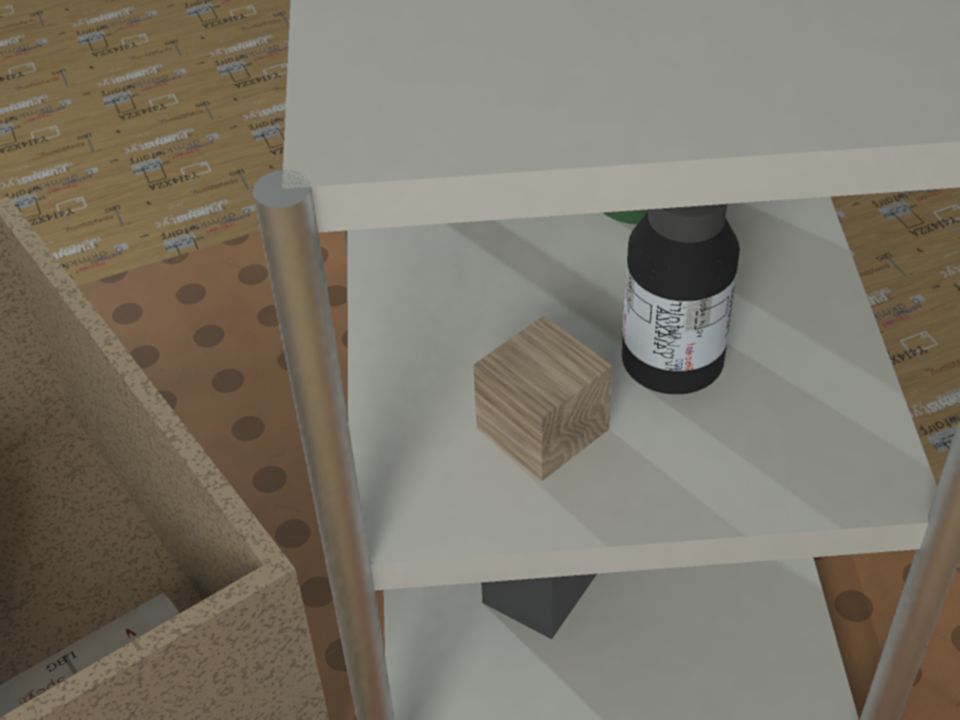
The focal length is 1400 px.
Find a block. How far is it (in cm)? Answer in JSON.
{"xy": [542, 397], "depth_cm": 53.9}
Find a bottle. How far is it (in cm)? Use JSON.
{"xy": [679, 297], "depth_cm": 54.7}
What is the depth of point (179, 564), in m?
0.777
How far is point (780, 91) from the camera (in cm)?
42.2
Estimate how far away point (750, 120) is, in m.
0.413
